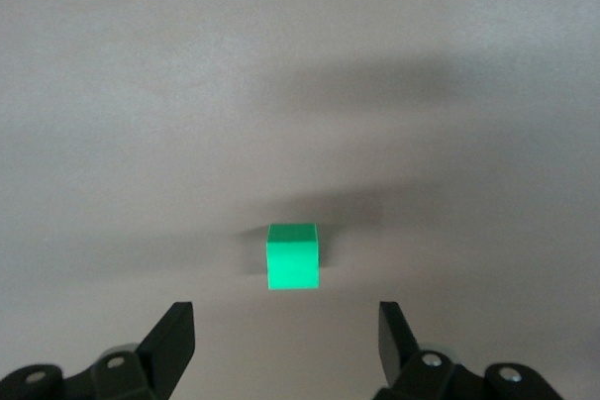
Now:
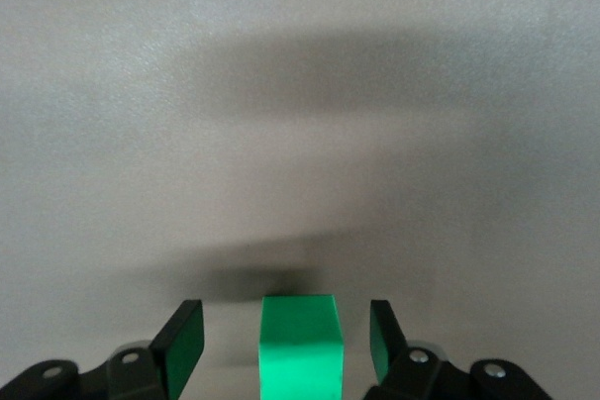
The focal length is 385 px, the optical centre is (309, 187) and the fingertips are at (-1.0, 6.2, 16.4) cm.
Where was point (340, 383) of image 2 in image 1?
[317, 271]
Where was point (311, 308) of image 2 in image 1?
[300, 228]
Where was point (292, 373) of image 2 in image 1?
[287, 264]
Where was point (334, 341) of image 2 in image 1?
[312, 240]
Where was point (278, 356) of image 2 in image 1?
[278, 251]
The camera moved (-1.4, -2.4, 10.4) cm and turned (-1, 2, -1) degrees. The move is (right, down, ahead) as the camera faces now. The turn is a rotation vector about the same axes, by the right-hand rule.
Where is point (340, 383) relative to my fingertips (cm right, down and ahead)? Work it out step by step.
Match in image 1: (317, 271)
Lens distortion: small
With the camera's turn undone = (317, 271) rotated by (1, -2, 1) degrees = (302, 264)
Disparity in y = 264 - 383 = -119 px
Pixels from centre = 264 - 187 = 77 px
Depth = (focal length * move down - pixels from centre * move ahead) / disparity = (385 * (-2.4) - 77 * 10.4) / (-119) = (-924 - 800.8) / (-119) = -1724.8 / (-119) = 14.5 cm
Right of the camera = (x - centre x) * depth / focal length = (340 - 309) * 14.5 / 385 = 1.2 cm
Down from the camera = (y - centre y) * depth / focal length = (383 - 187) * 14.5 / 385 = 7.4 cm
From the fingertips = (right, down, depth) - fingertips = (1.2, 7.4, 14.5) - (-1.0, 6.2, 16.4) = (2.2, 1.2, -1.9) cm
If I closed now, would that point be between the fingertips? maybe
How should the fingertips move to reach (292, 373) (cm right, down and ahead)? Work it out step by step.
Match in image 1: (287, 264)
Lens distortion: small
With the camera's turn undone = (287, 264) rotated by (1, -2, 1) degrees = (272, 257)
Disparity in y = 257 - 373 = -116 px
Pixels from centre = 257 - 187 = 70 px
Depth = (focal length * move down - pixels from centre * move ahead) / disparity = (385 * (-2.4) - 70 * 10.4) / (-116) = (-924 - 728) / (-116) = -1652 / (-116) = 14.2 cm
Right of the camera = (x - centre x) * depth / focal length = (292 - 309) * 14.2 / 385 = -0.6 cm
Down from the camera = (y - centre y) * depth / focal length = (373 - 187) * 14.2 / 385 = 6.9 cm
From the fingertips = (right, down, depth) - fingertips = (-0.6, 6.9, 14.2) - (-1.0, 6.2, 16.4) = (0.4, 0.7, -2.2) cm
If I closed now, would that point be between the fingertips? yes
